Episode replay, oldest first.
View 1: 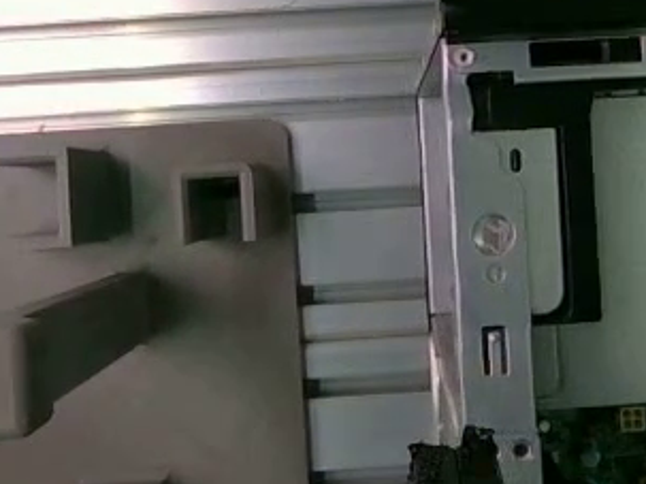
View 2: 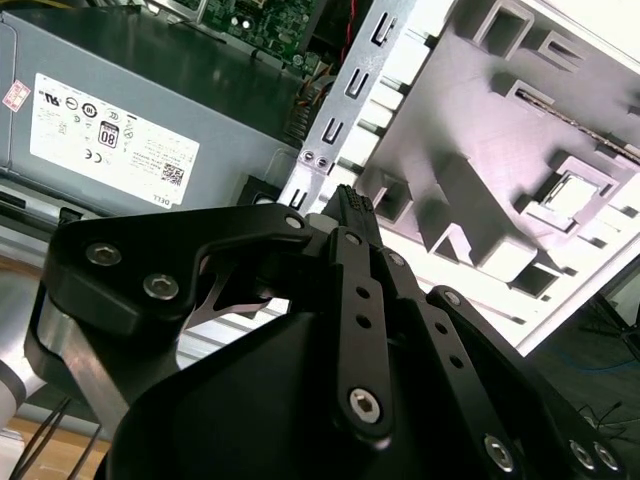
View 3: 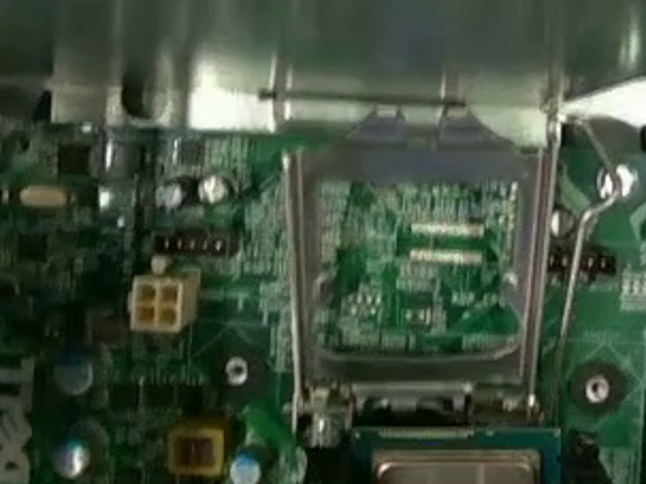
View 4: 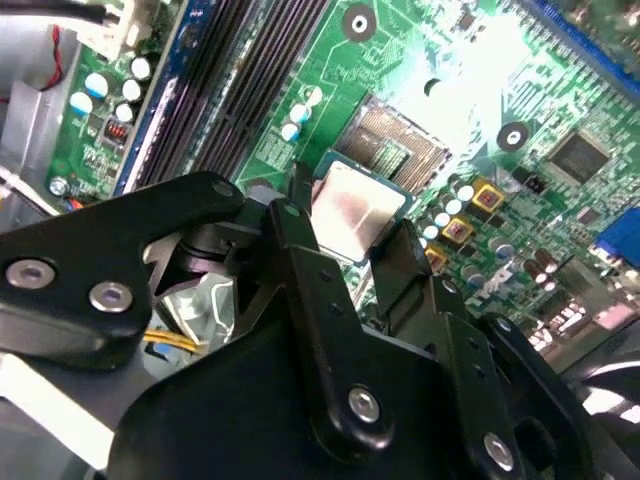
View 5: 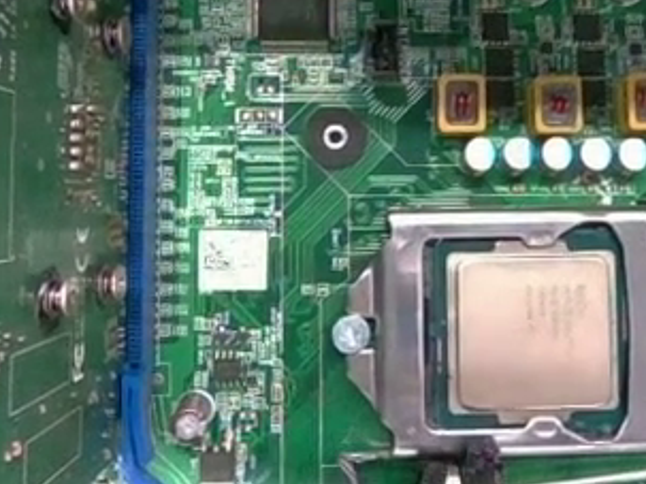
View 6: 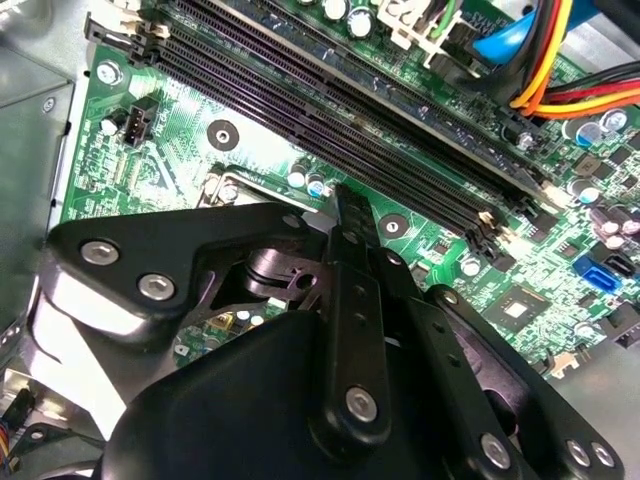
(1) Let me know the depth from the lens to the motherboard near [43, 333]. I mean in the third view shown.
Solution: Looks like 7.3 in.
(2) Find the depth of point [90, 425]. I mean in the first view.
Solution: 14.9 in from the camera.
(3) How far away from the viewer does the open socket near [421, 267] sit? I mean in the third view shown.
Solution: Depth: 6.9 in.
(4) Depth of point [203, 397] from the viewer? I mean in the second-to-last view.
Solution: That's 6.6 in.
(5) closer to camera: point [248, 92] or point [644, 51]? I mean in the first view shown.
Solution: I'd say point [644, 51].
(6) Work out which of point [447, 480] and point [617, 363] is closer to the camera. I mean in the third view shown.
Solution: Point [447, 480] is in front.
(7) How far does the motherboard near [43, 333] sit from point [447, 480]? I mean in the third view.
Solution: Somewhere around 3.7 in.
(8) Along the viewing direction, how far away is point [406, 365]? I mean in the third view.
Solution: Roughly 6.9 in from the viewpoint.
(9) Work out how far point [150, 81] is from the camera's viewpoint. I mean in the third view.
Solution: Roughly 6.5 in from the viewpoint.
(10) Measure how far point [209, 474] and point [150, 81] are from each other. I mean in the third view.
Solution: ~3.1 in
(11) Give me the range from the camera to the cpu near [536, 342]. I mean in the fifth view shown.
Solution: Maybe 6.3 in.
